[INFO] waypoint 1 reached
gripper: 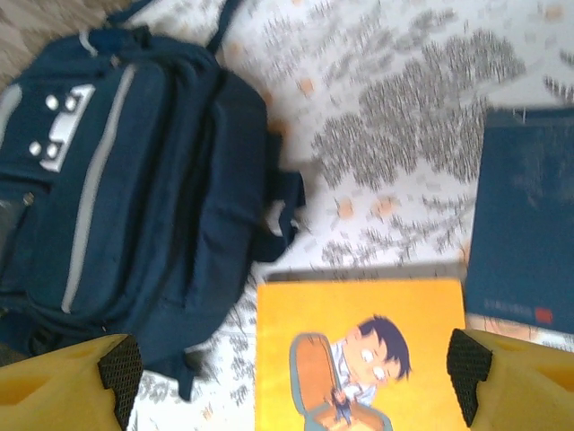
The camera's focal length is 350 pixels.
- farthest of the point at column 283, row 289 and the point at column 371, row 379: the point at column 283, row 289
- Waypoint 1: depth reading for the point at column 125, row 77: 32.1 centimeters
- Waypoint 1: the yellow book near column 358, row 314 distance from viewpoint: 22.6 centimeters
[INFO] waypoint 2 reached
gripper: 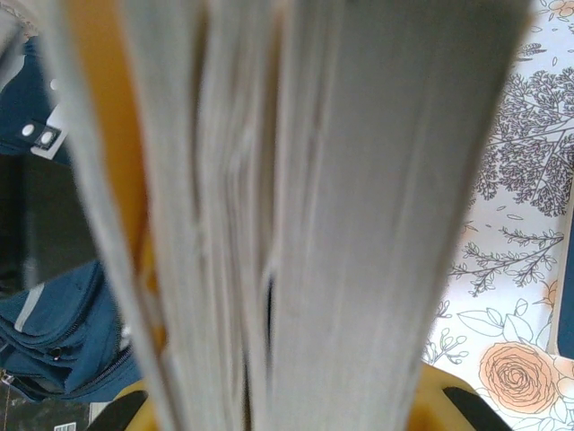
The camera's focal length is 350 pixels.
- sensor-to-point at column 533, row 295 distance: 20.9 centimeters
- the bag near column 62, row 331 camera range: 24.0 centimeters
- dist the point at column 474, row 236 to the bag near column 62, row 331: 28.8 centimeters
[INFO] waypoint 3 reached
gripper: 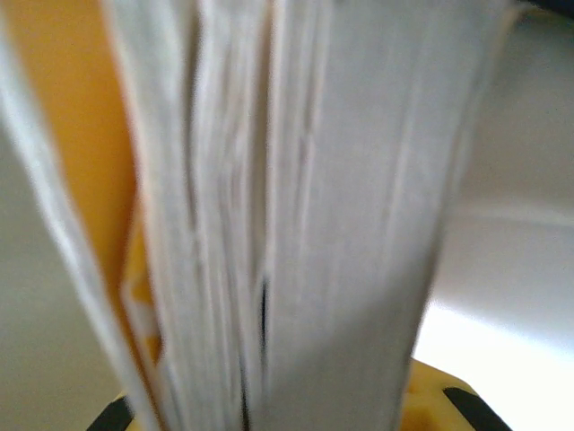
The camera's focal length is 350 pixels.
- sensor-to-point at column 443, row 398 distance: 6.0 centimeters
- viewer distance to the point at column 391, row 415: 5.8 centimeters
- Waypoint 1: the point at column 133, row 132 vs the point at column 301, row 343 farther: the point at column 133, row 132
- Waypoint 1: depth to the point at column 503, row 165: 20.8 centimeters
